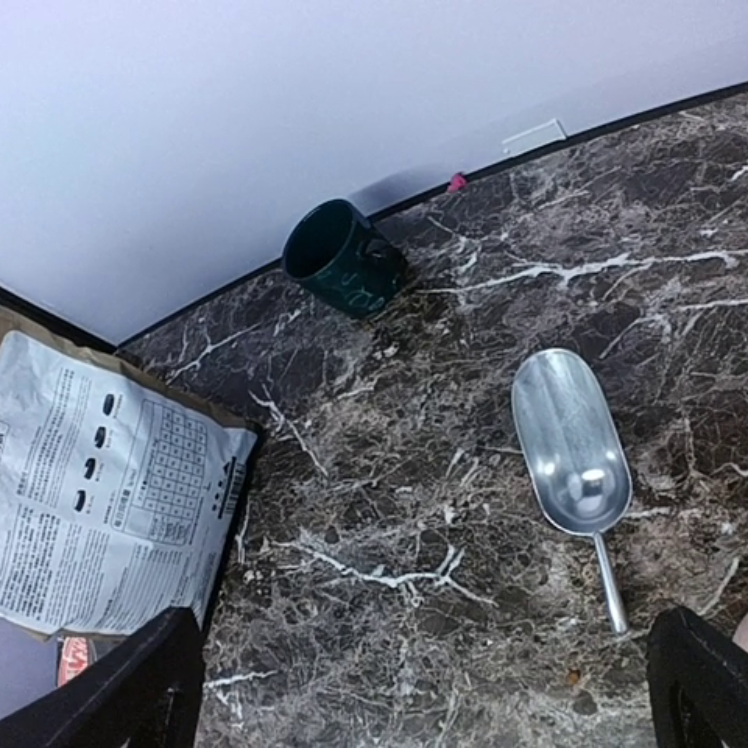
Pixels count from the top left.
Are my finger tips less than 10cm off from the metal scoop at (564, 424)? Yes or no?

No.

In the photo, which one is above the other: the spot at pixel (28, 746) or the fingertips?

The fingertips.

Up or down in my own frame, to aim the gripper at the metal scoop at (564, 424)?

Down.

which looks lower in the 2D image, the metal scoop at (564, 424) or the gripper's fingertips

The gripper's fingertips.

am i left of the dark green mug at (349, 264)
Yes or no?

No.

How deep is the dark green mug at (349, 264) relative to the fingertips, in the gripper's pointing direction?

39cm.

